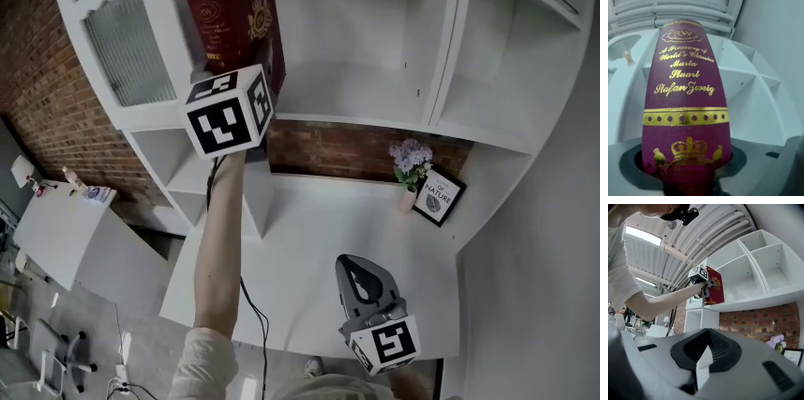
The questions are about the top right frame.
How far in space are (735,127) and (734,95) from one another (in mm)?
164

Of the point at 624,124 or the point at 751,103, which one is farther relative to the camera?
the point at 751,103

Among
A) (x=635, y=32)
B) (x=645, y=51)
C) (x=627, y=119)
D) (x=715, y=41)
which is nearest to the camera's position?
(x=627, y=119)

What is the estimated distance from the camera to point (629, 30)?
17.24 inches

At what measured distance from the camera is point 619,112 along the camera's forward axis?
65 mm

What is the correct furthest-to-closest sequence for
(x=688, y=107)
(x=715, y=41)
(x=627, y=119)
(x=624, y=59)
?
(x=715, y=41)
(x=624, y=59)
(x=627, y=119)
(x=688, y=107)

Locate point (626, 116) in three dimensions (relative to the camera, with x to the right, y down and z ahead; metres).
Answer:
(-0.126, 0.035, 0.081)

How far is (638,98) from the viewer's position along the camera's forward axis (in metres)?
0.126

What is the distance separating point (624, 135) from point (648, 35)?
0.345m

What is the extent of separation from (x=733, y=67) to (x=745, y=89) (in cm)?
12.8

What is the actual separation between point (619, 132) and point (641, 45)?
0.802ft

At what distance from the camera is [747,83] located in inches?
12.79

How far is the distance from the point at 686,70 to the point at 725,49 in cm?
46.9

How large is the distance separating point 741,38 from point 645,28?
4.243 feet

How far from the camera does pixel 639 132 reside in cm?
11.7

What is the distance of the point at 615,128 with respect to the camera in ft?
0.175

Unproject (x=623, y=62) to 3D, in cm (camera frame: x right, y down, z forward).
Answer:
(-18.4, -8.5, 10.1)

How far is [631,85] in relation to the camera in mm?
97

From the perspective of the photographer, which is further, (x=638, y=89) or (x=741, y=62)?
(x=741, y=62)

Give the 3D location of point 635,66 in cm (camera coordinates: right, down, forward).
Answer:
(-14.6, -7.0, 10.9)

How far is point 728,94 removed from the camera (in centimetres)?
38.6

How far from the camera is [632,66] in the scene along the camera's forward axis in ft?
0.348
